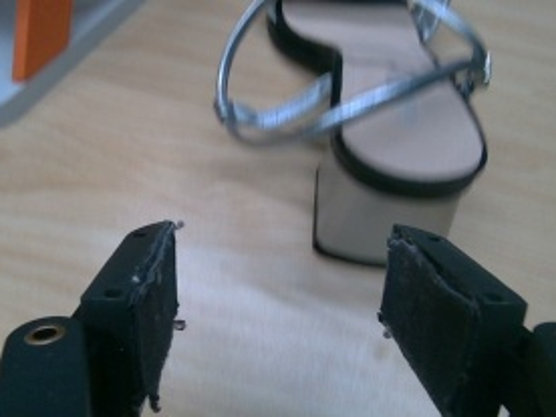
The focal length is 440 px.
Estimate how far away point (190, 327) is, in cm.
16.3
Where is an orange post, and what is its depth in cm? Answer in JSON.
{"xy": [43, 23], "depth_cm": 21.8}
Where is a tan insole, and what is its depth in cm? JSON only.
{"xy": [415, 140], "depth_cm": 15.8}
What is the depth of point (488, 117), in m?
0.233
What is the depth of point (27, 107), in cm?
22.5
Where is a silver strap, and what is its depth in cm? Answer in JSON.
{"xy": [270, 121], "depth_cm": 19.8}
